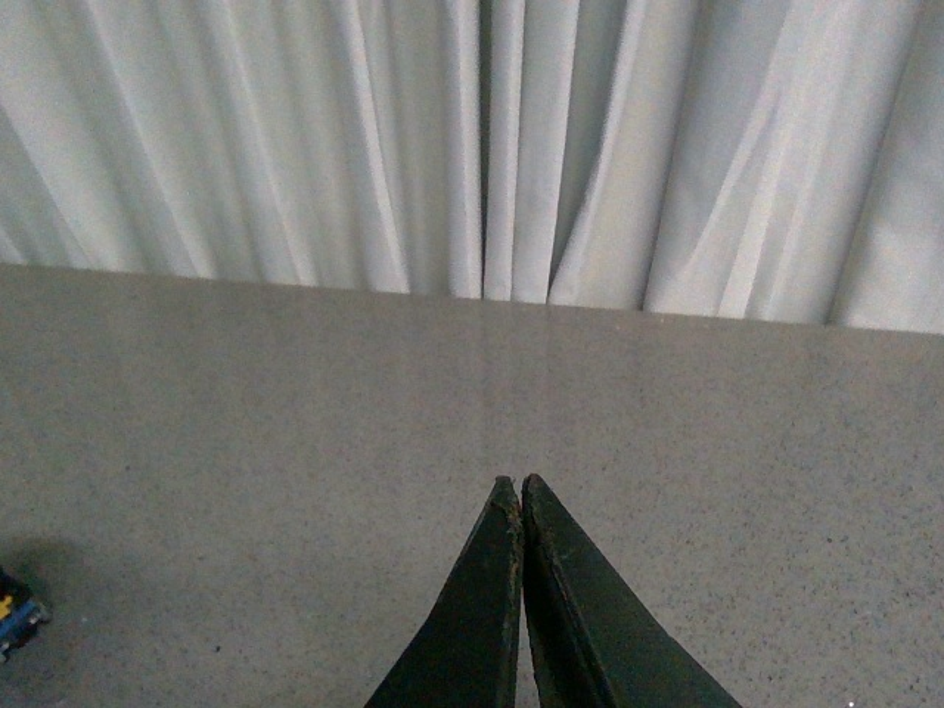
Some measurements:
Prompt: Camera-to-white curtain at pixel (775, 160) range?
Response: 0.502 m

